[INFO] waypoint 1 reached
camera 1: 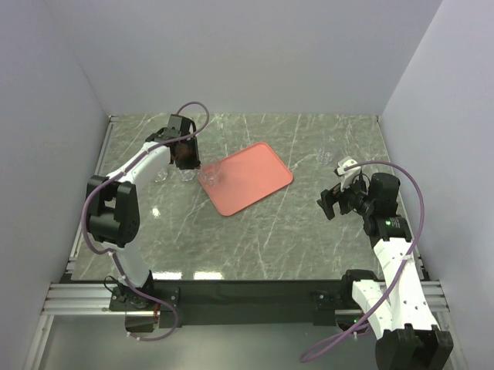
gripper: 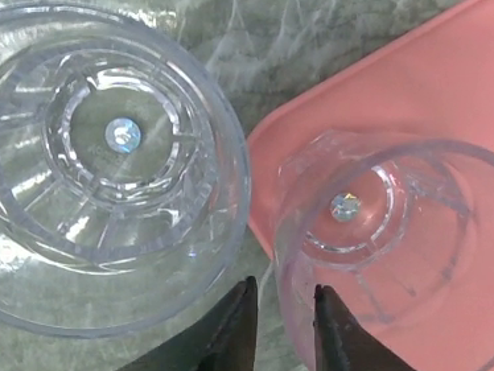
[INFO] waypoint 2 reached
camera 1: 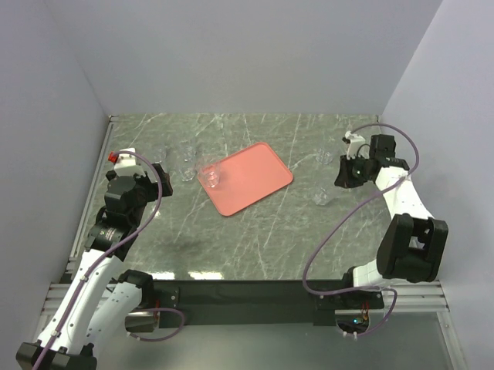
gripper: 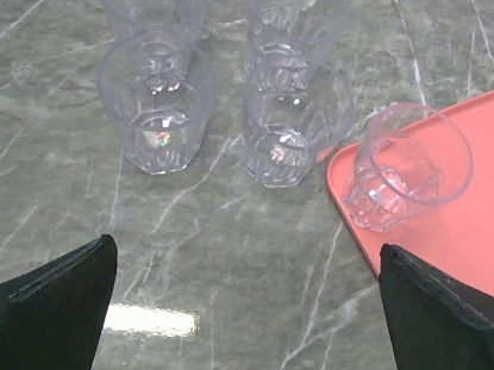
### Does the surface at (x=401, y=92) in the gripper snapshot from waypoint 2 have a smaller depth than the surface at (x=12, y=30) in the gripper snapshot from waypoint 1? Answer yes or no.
no

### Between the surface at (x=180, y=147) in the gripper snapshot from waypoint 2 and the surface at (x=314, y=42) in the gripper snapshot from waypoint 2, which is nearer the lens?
surface at (x=180, y=147) in the gripper snapshot from waypoint 2

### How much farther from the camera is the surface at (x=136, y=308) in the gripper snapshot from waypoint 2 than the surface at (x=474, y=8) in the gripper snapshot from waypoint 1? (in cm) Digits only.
13.8

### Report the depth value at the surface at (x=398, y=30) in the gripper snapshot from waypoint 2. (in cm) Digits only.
50.9

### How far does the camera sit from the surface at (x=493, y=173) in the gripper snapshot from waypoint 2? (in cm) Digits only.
44.6

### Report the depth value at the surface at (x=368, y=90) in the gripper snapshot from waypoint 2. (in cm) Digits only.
46.8

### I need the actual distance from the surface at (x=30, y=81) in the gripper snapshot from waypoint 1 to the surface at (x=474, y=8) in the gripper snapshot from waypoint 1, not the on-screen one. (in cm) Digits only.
18.1

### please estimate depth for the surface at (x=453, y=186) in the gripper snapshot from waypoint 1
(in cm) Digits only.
22.9

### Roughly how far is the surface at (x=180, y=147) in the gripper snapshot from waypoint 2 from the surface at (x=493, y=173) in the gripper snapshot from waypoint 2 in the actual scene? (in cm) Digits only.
30.3

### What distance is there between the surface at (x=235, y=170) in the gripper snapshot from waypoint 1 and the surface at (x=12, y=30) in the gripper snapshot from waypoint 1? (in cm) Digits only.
9.7

